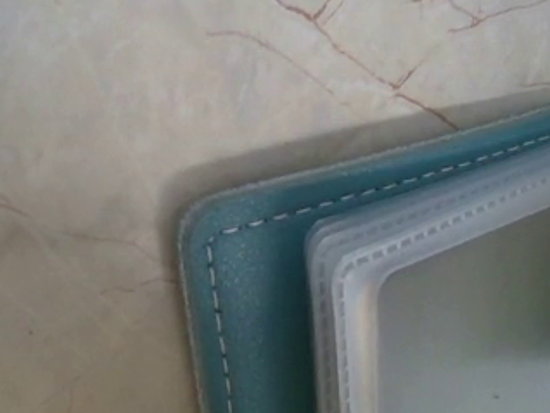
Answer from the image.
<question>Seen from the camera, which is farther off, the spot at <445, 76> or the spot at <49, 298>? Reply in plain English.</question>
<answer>Of the spot at <445, 76> and the spot at <49, 298>, the more remote from the camera is the spot at <445, 76>.</answer>
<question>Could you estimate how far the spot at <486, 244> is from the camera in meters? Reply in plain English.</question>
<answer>From the viewpoint of this photo, the spot at <486, 244> is 0.087 meters away.</answer>
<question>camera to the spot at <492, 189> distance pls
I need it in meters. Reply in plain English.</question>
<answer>The image puts the spot at <492, 189> at a depth of 0.088 meters.</answer>
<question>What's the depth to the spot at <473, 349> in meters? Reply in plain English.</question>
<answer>In camera coordinates, the spot at <473, 349> has a depth of 0.090 meters.</answer>
